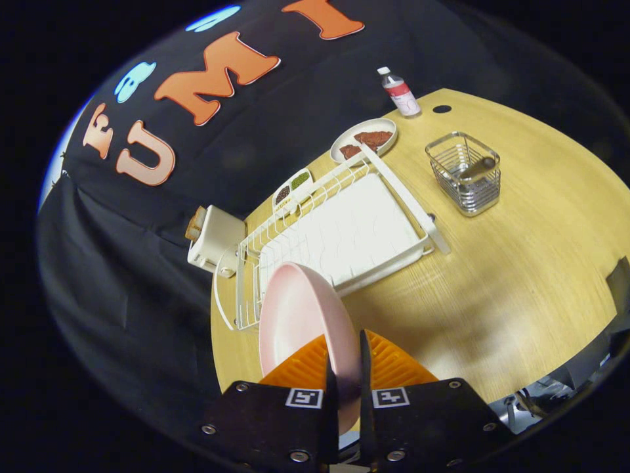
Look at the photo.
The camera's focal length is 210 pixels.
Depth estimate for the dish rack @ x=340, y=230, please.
0.397 m

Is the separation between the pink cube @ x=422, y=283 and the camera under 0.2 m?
I'd need a view that shows the pink cube, and this one doesn't.

